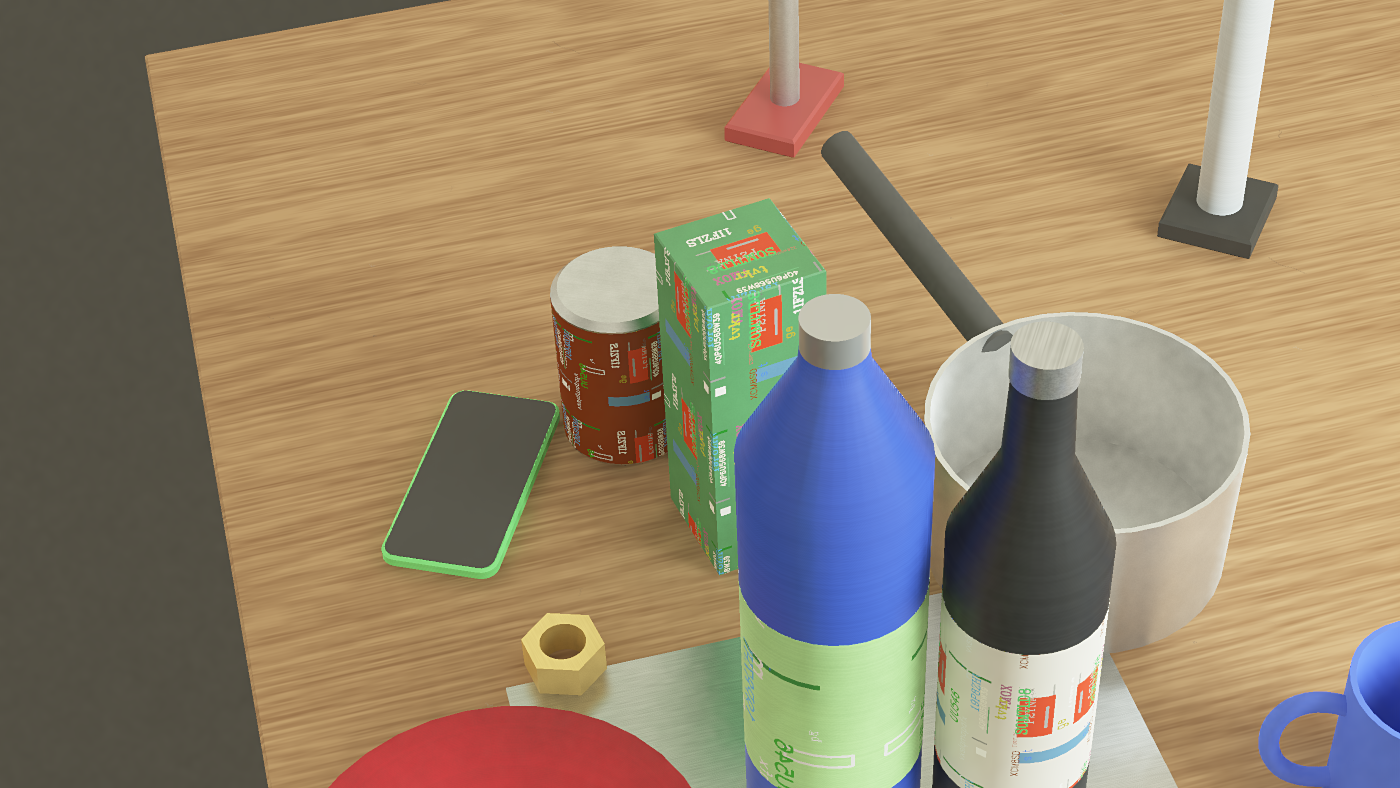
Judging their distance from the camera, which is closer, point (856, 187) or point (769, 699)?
point (769, 699)

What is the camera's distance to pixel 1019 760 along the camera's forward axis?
108.1 cm

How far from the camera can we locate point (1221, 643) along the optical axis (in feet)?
4.023

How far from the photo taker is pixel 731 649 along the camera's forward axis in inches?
48.64

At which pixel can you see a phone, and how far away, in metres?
(471, 485), 1.323 metres

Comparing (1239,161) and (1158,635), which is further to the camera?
(1239,161)

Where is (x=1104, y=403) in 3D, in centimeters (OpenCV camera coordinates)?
(23.0, 0.5, 131.7)

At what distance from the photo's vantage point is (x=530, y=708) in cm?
118.2

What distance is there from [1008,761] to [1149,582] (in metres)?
0.157

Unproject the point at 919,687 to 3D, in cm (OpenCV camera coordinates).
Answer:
(10.3, 13.8, 108.9)

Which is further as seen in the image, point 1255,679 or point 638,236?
point 638,236

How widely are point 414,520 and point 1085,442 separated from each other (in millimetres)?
387

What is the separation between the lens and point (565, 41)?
1662 millimetres

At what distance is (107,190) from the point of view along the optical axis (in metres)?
2.861

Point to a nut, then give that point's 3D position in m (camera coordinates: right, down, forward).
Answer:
[561, 638], at (-0.074, 0.131, 1.234)

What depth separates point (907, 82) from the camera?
1.610 metres

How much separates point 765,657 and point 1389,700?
1.065 ft

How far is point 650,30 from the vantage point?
1668mm

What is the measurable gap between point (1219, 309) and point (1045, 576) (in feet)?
1.551
